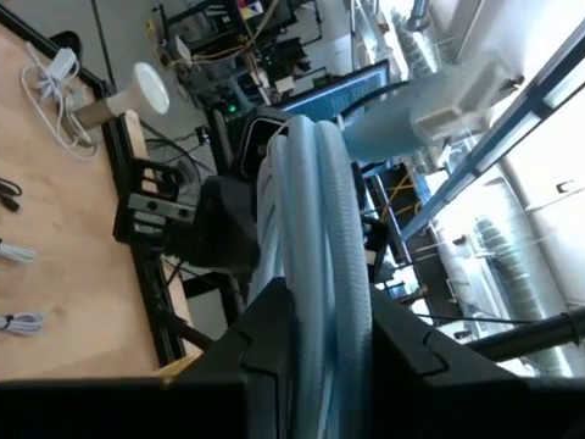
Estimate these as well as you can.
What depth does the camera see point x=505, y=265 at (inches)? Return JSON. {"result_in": 150.8}
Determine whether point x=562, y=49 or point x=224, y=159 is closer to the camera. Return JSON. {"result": "point x=224, y=159"}
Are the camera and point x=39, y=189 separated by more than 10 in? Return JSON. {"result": true}
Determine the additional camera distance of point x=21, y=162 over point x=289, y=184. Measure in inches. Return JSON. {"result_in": 17.6}
